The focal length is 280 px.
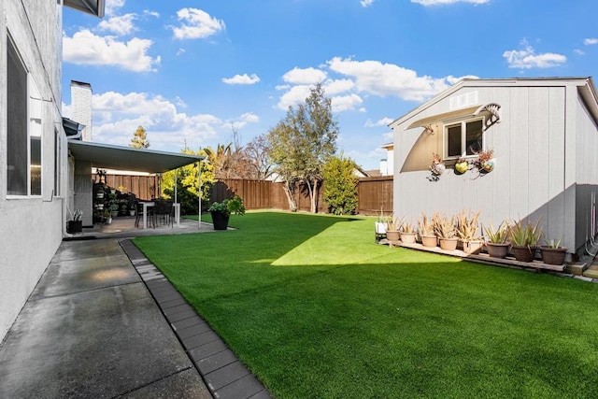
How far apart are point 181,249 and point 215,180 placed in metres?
9.88

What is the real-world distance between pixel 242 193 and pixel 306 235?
10733mm

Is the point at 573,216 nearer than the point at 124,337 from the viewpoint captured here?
No

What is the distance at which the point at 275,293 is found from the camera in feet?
10.6

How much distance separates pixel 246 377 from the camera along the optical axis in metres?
1.76

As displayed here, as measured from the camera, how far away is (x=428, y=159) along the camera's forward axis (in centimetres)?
619

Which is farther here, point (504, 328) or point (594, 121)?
point (594, 121)

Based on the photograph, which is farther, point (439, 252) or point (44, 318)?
point (439, 252)

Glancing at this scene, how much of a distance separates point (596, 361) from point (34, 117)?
5.92 m

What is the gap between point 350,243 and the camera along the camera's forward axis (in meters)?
6.57

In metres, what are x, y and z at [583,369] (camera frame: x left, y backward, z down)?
(-1.87, -1.84, 1.12)

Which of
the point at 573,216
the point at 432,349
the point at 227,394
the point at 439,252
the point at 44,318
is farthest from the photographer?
the point at 439,252

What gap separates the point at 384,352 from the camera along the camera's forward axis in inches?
79.0

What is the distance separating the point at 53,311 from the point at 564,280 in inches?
240

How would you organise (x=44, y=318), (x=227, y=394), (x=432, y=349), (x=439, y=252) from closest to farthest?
1. (x=227, y=394)
2. (x=432, y=349)
3. (x=44, y=318)
4. (x=439, y=252)

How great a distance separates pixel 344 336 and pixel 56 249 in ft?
20.0

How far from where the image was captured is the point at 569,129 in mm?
4285

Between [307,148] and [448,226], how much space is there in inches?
465

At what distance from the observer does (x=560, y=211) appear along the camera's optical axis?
172 inches

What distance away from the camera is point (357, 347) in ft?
6.82

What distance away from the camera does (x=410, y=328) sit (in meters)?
2.38

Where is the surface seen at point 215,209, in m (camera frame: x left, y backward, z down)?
(2.60, -8.74, 0.32)

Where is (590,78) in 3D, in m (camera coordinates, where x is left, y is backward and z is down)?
(-4.53, -4.36, -1.87)
